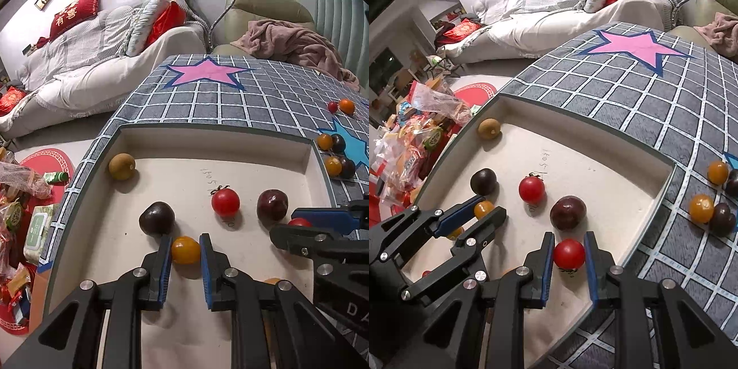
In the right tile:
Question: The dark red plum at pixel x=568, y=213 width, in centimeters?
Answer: 2.8

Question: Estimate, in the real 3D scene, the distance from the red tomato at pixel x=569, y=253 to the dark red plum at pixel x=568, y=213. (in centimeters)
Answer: 2.9

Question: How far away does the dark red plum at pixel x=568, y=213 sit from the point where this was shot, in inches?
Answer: 4.7

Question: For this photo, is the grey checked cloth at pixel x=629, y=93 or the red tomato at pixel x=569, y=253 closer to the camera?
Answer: red tomato

